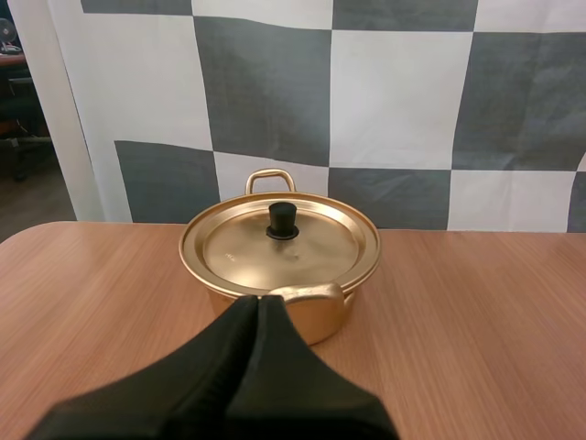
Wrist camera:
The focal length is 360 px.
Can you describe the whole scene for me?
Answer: A gold-coloured pot with its lid on sits on a wood-grain table, with a dark gripper reaching in from the bottom of the view. Behind the table is a grey and white checkered backdrop, and a darker area of the room shows at the far left.
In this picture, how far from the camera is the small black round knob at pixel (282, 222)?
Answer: Around 309 mm.
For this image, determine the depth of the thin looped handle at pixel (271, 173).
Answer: Around 400 mm.
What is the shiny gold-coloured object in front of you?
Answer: A pot with a lid
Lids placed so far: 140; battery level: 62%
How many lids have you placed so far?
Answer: 140 lids
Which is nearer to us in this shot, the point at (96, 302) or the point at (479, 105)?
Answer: The point at (96, 302).
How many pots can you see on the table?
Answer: One
